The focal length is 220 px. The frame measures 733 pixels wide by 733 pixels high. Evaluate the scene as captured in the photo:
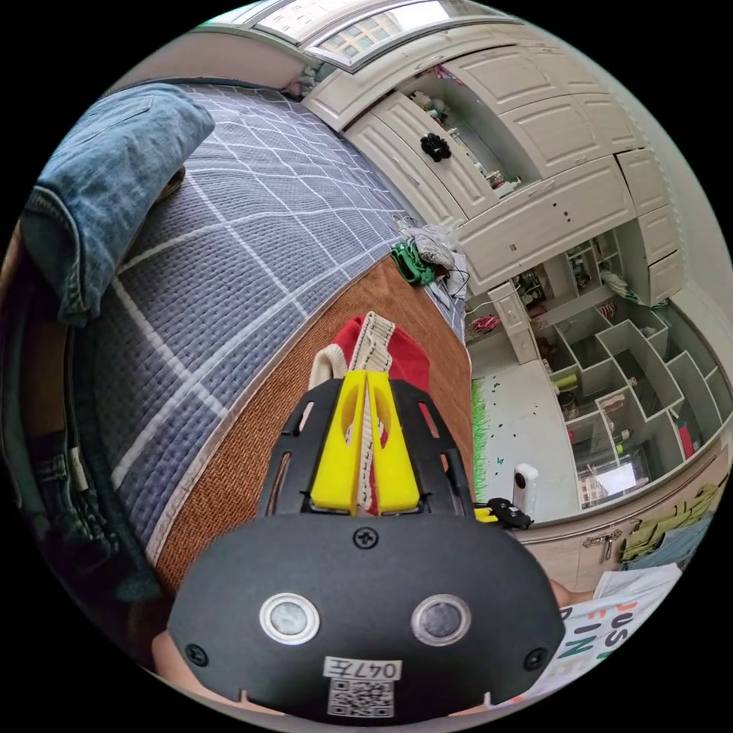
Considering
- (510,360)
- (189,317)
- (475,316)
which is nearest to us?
(189,317)

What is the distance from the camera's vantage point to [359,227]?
1.015 m

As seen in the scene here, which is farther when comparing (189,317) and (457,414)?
(457,414)

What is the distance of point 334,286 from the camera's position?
2.164 ft

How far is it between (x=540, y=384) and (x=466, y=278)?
6.337ft

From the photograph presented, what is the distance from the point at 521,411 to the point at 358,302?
282.6 cm

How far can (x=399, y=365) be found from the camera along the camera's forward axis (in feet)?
2.182

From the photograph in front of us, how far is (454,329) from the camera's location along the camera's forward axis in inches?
65.15

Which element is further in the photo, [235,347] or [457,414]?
[457,414]

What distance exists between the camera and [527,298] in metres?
2.976

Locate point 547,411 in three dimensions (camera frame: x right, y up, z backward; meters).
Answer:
(2.293, -0.515, -2.178)

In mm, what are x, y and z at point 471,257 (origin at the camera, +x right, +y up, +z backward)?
(1187, 1329, -2131)

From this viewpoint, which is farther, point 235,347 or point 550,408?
point 550,408

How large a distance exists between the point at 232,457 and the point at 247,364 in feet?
0.556

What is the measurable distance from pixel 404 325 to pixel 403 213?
1.737 metres

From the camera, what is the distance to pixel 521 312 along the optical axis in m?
2.296

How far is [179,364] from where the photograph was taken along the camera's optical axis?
26.1 cm

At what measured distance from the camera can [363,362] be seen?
55.7 cm

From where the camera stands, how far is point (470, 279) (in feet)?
7.553

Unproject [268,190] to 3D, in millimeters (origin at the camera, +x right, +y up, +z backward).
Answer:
(-384, 687, -583)

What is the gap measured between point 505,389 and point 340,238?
121.34 inches

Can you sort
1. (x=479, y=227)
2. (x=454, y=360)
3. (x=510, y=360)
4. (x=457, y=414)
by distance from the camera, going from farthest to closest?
(x=510, y=360) > (x=479, y=227) > (x=454, y=360) > (x=457, y=414)

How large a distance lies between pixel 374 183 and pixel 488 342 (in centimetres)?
307.0
